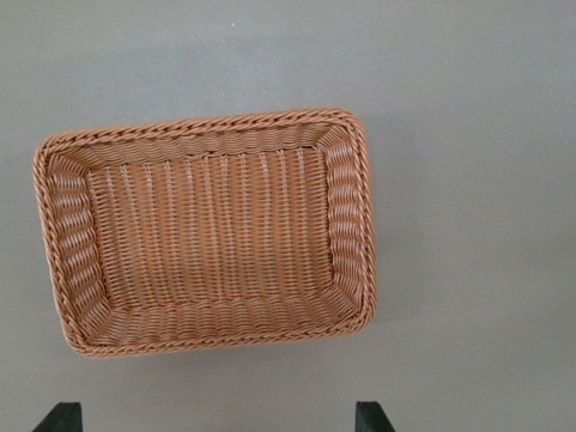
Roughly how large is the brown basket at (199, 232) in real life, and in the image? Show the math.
Real size ~ 33.5 cm
Opposite edges: (46, 247), (372, 218)
Size in the image = sqrt((372 - 46)**2 + (247 - 218)**2) = 327 px
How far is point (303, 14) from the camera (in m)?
0.501
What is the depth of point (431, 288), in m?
0.563
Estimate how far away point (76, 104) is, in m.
0.513
